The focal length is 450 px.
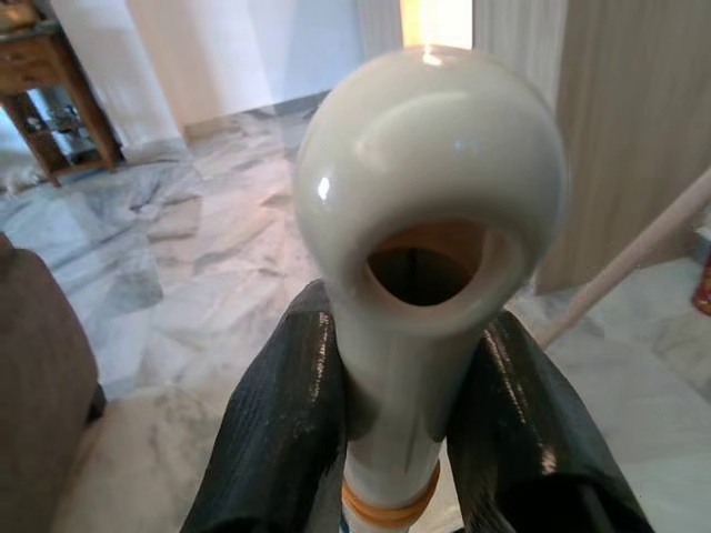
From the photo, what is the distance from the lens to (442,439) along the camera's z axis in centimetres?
8.5

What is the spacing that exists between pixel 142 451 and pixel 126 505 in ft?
0.395

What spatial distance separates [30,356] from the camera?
0.852 metres

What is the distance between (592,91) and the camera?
2.979ft

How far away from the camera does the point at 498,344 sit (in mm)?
69

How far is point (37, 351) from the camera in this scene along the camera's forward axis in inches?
34.14

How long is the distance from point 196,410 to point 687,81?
4.289 ft

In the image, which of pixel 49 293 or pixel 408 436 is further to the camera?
pixel 49 293

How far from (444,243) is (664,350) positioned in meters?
1.177

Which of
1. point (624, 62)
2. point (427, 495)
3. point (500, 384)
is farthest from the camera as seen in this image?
point (624, 62)

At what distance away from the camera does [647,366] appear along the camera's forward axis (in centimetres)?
98.5

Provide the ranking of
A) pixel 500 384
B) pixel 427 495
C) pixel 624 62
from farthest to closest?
pixel 624 62 > pixel 427 495 > pixel 500 384

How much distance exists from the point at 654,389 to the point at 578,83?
650 millimetres

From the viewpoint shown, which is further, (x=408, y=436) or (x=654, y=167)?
(x=654, y=167)

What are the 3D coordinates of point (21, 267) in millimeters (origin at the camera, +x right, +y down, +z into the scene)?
(-675, 1, 888)

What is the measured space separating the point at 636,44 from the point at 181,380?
1.269 m

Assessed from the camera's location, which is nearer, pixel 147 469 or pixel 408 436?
pixel 408 436

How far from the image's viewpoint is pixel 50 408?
2.849 ft

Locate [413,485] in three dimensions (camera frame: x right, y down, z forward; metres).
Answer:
(0.011, 0.045, 0.093)

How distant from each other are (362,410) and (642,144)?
1153mm

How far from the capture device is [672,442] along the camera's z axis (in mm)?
866

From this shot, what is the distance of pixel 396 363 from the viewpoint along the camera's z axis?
2.43 inches

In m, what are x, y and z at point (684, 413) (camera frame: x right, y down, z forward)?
(0.645, 0.294, 0.900)
